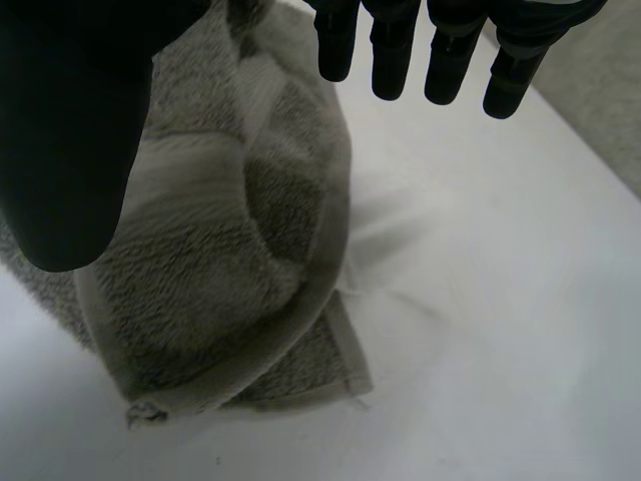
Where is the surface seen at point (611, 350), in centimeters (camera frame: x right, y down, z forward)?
(22.9, 8.8, 30.4)

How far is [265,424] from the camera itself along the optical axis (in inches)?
6.69

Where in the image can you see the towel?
[220, 261]

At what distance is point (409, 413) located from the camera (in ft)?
0.649

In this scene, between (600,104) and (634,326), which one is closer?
(634,326)

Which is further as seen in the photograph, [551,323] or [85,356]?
[551,323]

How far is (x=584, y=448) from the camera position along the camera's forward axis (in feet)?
0.781

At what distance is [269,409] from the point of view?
0.173 m

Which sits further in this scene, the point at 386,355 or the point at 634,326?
the point at 634,326

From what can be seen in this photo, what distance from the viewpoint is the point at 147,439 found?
0.153 meters

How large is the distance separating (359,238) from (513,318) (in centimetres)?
12.5

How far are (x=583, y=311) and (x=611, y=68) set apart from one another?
0.407m

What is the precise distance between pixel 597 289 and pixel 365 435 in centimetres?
28.4

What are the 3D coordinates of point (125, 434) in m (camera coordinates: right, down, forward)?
(-0.074, 0.077, 0.152)

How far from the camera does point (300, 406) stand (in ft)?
0.586

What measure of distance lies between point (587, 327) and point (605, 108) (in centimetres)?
40.0

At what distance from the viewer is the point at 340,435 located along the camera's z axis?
0.179m

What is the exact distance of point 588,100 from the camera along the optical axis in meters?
0.566
